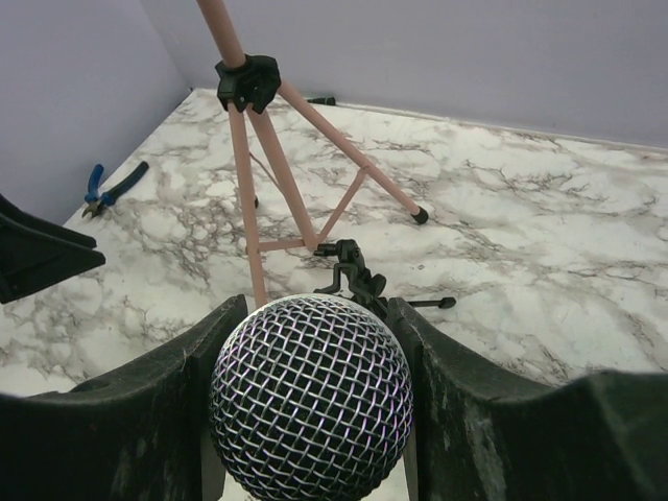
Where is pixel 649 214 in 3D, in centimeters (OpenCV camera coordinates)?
(40.1, -5.0, 51.9)

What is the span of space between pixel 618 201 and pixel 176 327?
0.624m

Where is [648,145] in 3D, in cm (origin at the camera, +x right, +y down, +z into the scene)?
(44.8, -15.5, 58.1)

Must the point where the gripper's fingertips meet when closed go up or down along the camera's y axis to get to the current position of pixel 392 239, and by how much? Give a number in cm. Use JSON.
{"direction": "up", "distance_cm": 3.9}

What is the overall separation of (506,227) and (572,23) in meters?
0.271

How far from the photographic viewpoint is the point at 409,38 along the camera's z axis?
24.99 inches

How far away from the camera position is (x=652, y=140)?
57.8cm

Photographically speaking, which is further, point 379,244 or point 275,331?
point 379,244

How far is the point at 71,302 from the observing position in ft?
2.101

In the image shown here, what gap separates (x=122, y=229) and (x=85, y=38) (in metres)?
0.366

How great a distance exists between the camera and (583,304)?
1.546 ft

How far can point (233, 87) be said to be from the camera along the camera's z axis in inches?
13.54

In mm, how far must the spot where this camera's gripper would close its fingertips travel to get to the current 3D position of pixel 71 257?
333

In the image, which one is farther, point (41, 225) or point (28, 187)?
point (28, 187)

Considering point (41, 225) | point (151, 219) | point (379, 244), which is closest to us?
point (41, 225)

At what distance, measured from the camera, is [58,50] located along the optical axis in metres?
0.712

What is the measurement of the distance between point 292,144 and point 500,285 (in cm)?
44.1

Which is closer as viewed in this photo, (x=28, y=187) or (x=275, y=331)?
(x=275, y=331)

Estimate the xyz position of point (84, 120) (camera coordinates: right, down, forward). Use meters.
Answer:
(-0.486, -0.255, 0.776)

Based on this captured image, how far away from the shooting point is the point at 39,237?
35.8 cm

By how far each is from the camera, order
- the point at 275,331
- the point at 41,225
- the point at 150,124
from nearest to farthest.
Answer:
the point at 275,331
the point at 41,225
the point at 150,124

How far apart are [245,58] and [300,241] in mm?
261

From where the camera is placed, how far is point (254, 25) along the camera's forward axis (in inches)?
29.49

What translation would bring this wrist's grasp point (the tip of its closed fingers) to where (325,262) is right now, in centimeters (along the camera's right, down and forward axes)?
(-1.1, -0.7, 43.3)

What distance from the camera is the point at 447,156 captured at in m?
0.651

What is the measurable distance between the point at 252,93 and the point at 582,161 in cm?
49.1

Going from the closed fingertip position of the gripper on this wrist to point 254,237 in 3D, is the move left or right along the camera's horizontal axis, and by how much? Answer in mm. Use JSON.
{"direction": "left", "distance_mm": 80}
